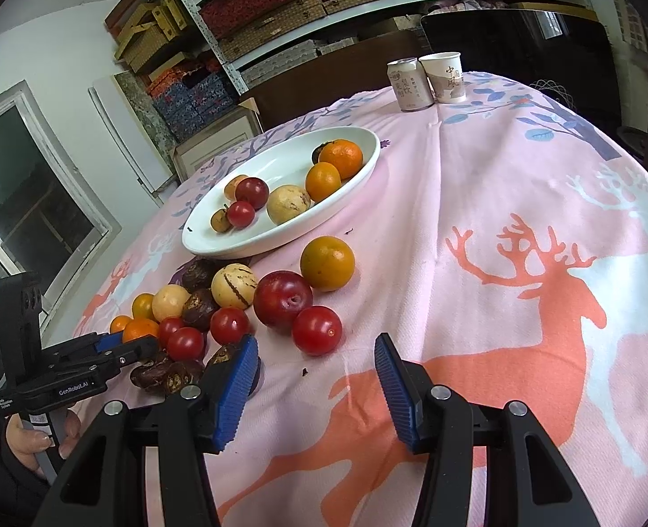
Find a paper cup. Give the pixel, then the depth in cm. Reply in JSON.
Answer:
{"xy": [447, 76], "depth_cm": 33.0}

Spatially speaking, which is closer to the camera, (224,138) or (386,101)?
(386,101)

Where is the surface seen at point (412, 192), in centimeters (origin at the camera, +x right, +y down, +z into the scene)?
(8.0, -6.4, 23.5)

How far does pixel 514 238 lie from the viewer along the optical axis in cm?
15.3

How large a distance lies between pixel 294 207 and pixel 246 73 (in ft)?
4.355

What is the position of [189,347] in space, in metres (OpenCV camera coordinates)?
(-0.104, 0.065, 0.189)

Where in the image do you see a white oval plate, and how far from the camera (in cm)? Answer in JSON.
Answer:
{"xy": [360, 175], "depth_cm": 22.4}

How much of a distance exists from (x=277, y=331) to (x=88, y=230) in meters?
1.529

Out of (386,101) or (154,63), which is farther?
(154,63)

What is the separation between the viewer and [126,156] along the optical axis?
3.894 ft

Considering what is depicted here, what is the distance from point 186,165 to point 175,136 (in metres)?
0.298

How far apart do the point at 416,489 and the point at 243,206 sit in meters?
0.293

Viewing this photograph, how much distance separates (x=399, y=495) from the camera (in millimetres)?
80

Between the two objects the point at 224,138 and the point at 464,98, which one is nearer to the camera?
the point at 464,98

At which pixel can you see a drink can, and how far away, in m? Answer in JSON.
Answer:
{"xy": [410, 84], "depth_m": 0.367}

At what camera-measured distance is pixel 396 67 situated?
357 millimetres

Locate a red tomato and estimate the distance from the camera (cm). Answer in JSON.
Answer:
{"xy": [317, 329], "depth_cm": 14.7}

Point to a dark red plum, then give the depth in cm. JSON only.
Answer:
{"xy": [284, 299], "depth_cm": 16.7}

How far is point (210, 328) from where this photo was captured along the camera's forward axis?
0.184m

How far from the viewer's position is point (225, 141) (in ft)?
4.236

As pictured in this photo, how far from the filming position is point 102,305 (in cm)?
37.0

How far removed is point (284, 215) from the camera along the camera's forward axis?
0.237 metres
